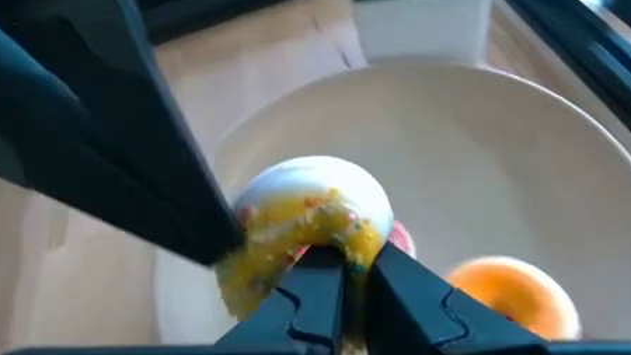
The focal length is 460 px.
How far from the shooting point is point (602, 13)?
0.799ft

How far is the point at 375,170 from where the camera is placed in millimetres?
225

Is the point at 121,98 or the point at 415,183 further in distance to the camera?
the point at 415,183

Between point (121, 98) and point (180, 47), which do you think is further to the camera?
point (180, 47)

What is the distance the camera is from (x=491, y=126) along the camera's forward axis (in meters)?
0.21

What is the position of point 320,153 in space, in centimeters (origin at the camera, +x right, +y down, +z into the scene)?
(0.2, -1.2, 23.1)

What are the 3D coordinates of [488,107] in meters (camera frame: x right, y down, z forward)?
(0.081, -0.033, 0.213)

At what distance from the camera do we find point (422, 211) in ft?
0.68

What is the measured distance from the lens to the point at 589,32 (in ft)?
0.79

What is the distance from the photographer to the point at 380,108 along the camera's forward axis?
9.19 inches

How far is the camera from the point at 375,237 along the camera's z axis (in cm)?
9.2

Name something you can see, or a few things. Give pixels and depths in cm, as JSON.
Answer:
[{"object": "orange donut", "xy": [508, 295], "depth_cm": 15.8}, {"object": "yellow-frosted donut", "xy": [304, 220], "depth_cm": 9.2}, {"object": "beige plate", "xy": [558, 184], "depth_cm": 18.7}]

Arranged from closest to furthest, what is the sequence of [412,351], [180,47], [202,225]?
[412,351]
[202,225]
[180,47]

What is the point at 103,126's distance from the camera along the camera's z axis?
79 mm

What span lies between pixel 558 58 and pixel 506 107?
6.7 centimetres

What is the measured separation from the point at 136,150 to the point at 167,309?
0.389 feet

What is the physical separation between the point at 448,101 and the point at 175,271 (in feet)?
0.49

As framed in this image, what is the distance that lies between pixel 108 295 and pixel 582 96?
0.861ft
